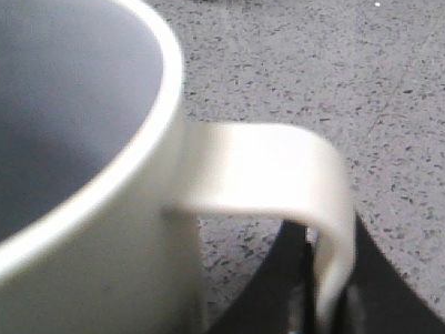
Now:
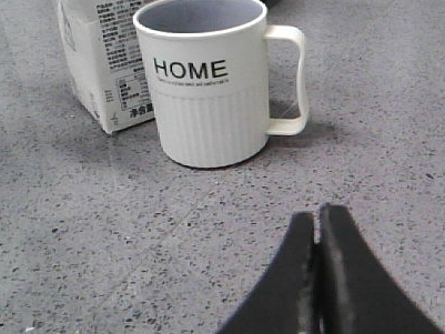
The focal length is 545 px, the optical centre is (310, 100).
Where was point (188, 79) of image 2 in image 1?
out of view
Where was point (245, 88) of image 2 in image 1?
out of view
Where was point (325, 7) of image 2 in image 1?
out of view
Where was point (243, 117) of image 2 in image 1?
out of view
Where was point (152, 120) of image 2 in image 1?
out of view
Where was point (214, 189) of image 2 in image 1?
out of view
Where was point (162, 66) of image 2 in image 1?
out of view
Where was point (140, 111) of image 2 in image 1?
out of view
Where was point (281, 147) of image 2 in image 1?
out of view
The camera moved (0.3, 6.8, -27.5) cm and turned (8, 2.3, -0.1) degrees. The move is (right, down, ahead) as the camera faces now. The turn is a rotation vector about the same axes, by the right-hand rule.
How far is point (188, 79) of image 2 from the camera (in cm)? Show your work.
Same point in image 1: out of view, so can't triangulate
Estimated depth ≈ 32.6 cm
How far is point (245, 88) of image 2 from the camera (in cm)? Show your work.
Same point in image 1: out of view, so can't triangulate
Estimated depth ≈ 34.2 cm
